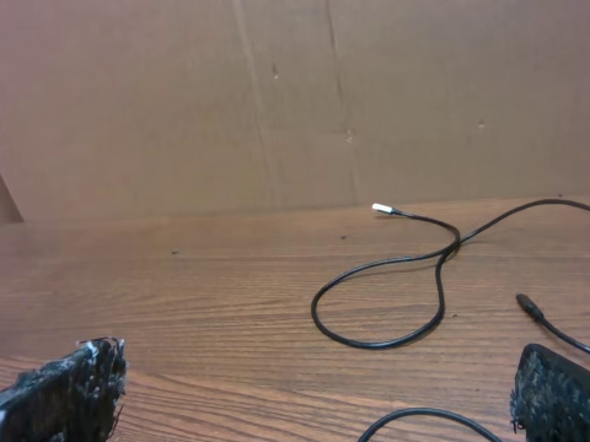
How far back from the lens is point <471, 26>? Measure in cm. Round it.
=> Approx. 48 centimetres.
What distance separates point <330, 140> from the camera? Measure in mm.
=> Approx. 619 millimetres.
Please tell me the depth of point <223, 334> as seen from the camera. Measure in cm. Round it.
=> Approx. 42 centimetres.
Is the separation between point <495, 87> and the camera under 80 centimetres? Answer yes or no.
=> Yes.
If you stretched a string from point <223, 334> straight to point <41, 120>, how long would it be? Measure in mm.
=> Approx. 667 millimetres.
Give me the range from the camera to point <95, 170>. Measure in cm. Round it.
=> Approx. 83 centimetres.
